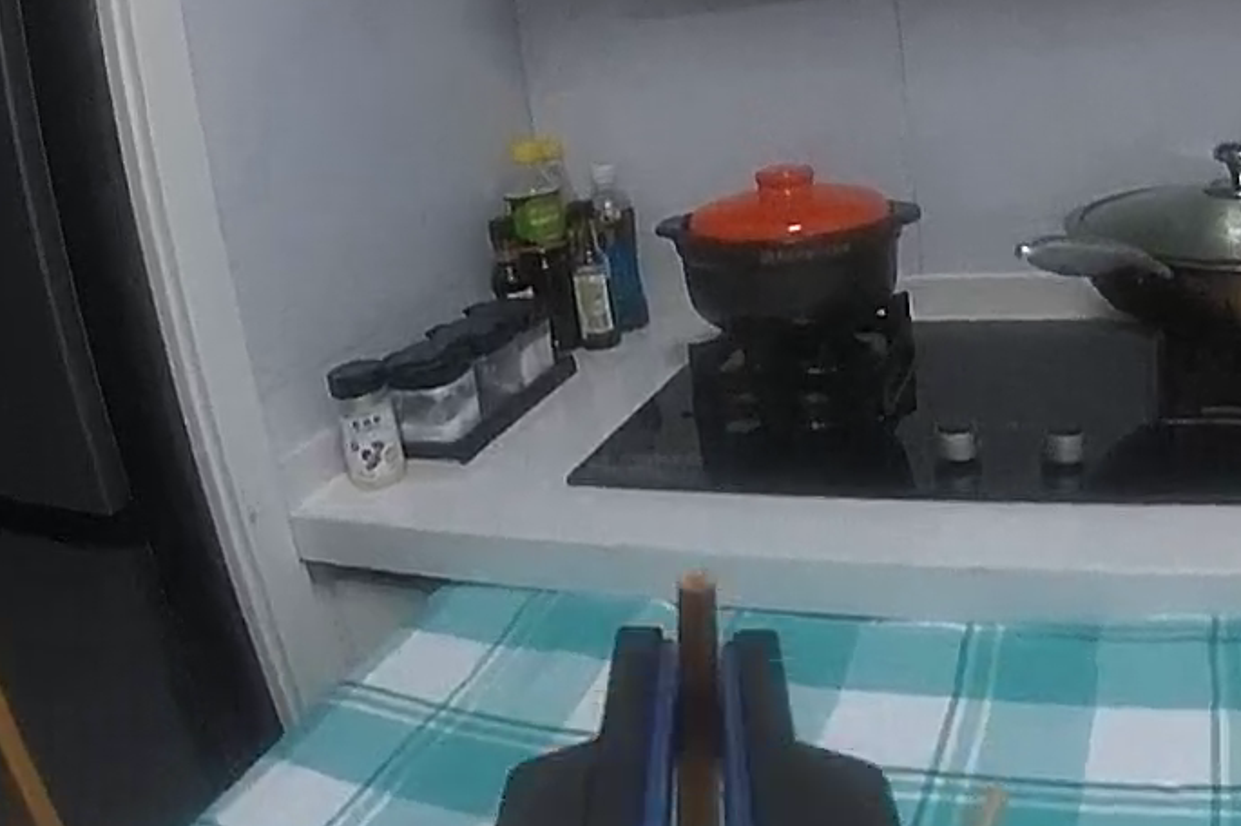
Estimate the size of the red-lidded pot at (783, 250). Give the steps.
True size ≈ 20.1 cm
Edges: (677, 248), (898, 241)
Size in the image = √((898 - 677)² + (248 - 241)²) = 221 px
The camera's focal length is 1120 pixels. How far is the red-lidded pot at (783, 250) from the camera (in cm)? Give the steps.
Distance from the camera = focal length × true size / size in the image = 1120 × 20.1 / 221 = 101.9 cm
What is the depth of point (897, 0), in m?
1.176
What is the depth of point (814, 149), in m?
1.274
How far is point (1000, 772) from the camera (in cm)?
60.5
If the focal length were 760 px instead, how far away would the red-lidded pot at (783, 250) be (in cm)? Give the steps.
Distance from the camera = focal length × true size / size in the image = 760 × 20.1 / 221 = 69.1 cm
